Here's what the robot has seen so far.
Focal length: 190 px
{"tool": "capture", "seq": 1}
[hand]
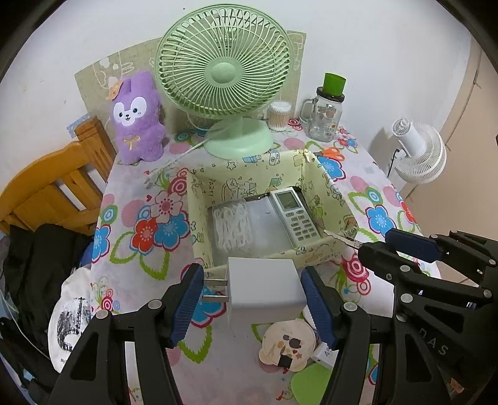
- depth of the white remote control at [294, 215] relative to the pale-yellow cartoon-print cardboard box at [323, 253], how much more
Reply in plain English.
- That's about 84 millimeters.
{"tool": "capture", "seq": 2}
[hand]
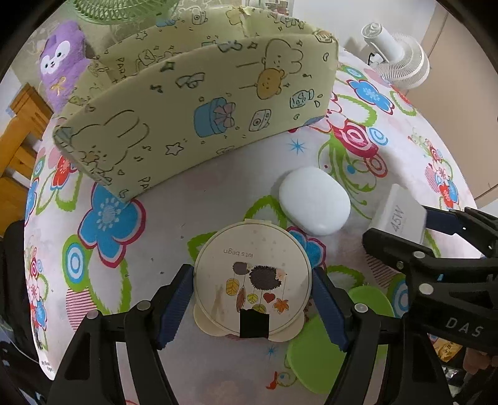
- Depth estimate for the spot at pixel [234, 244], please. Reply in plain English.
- It's roughly 118 millimeters from the lens.
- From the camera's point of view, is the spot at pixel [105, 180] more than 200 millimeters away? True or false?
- false
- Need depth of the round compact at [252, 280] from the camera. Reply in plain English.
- Looks like 110 millimeters.
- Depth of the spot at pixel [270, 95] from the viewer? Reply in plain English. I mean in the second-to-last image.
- Roughly 276 millimeters from the viewpoint.
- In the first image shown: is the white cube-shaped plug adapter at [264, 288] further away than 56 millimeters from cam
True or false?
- true
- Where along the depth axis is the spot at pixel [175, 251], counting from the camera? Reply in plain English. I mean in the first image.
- Around 294 millimeters.
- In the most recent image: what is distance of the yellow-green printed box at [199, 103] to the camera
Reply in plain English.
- It's roughly 94 millimeters from the lens.
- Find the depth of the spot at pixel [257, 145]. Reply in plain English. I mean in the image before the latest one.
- Its depth is about 420 millimeters.
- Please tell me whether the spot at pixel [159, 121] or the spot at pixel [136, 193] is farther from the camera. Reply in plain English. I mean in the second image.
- The spot at pixel [136, 193] sits farther back.
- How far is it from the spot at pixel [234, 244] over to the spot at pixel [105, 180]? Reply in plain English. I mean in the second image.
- roughly 104 millimeters
